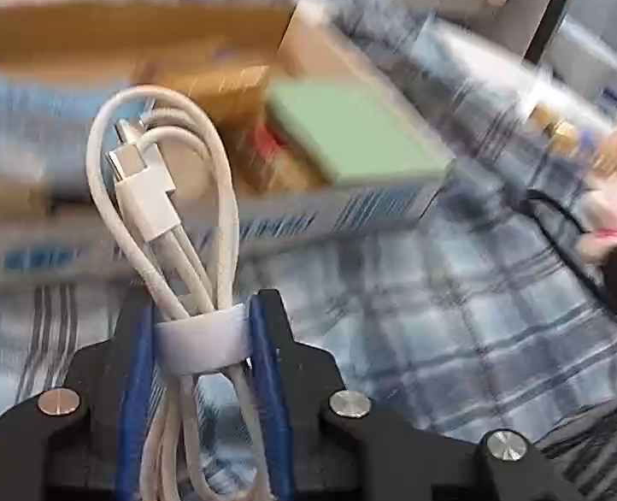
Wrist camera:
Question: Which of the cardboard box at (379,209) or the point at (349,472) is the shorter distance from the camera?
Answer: the point at (349,472)

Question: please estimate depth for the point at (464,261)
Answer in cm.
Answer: about 28.8 cm

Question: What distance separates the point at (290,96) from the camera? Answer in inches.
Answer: about 10.7 in

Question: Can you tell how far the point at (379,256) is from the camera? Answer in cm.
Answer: about 26.3 cm

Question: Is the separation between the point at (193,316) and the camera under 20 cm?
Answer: yes

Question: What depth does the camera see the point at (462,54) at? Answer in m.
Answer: about 0.520 m

